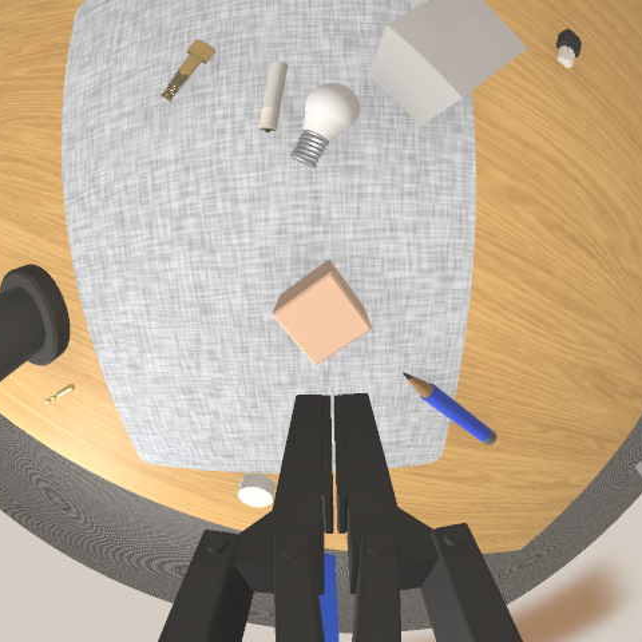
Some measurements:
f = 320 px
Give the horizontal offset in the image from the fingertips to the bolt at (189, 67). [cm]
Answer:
8.4 left
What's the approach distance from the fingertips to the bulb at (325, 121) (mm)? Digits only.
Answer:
87
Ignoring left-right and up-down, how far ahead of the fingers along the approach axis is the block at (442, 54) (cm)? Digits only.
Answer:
5.2
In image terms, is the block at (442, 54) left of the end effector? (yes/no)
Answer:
No.
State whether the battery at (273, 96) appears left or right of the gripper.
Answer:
left
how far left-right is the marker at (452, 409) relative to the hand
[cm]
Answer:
9.4 right
